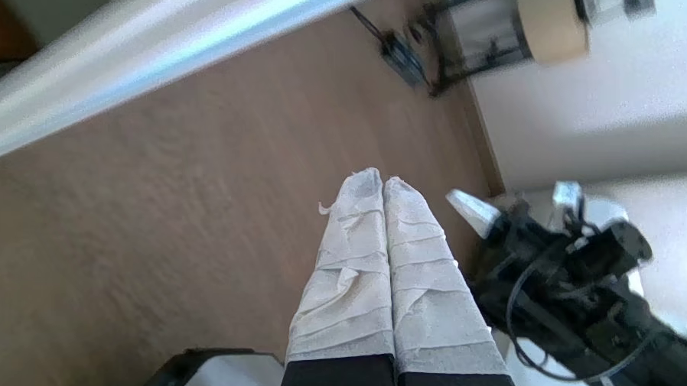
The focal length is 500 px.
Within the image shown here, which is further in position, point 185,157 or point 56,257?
point 185,157

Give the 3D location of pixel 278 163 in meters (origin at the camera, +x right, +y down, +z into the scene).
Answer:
(-0.177, -0.079, 1.341)

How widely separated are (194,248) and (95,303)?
0.244 m

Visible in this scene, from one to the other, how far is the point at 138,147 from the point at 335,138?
0.742 m

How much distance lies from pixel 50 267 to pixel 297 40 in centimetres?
101.4

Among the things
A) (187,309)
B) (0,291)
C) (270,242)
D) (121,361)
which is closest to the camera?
(0,291)

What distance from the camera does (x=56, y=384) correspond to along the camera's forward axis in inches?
29.52

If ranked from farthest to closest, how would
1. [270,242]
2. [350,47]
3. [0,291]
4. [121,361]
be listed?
[350,47]
[270,242]
[121,361]
[0,291]

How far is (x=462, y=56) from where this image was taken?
7.838ft

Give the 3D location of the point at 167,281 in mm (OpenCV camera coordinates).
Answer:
(-347, 175, 962)

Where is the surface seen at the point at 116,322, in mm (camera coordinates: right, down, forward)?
(-400, 229, 856)

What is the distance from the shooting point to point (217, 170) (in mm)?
1146

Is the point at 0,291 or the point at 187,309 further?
the point at 187,309

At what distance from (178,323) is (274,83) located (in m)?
0.735

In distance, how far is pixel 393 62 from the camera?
2011 millimetres

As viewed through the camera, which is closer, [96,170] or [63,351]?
[63,351]

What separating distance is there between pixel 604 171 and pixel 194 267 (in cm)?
208.7

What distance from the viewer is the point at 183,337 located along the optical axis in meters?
0.959

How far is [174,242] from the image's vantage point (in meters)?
0.998

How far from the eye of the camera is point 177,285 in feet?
3.215

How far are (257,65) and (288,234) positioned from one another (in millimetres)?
465

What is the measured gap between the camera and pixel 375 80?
1.895 metres

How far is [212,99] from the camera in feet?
3.874
